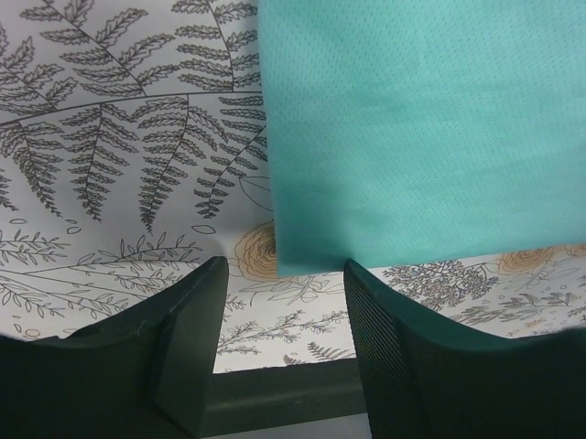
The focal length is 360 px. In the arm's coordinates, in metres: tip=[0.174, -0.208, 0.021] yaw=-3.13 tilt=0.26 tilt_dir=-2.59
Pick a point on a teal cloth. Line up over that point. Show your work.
Teal cloth: pixel (426, 121)
Where the gripper would land: (282, 266)
Gap right in the image ~ 0.041 m
Gap up in the image ~ 0.066 m
Image right, in the arm's axes = (cos(yaw), sin(yaw)) = (cos(-3.13), sin(-3.13)) = (-1.000, -0.012)
Image up, in the arm's axes = (-sin(yaw), cos(yaw)) = (0.012, -1.000)
Move = gap right * image right + gap up * image up = 0.041 * (-1.000, -0.012) + 0.066 * (0.012, -1.000) = (-0.040, -0.066) m
Target = tip + move = (0.174, -0.208) + (-0.040, -0.066) = (0.134, -0.274) m
Length of the move = sqrt((-0.040)**2 + (-0.066)**2) = 0.077 m
Lined up already (within 0.02 m)? 0.077 >= 0.02, so no
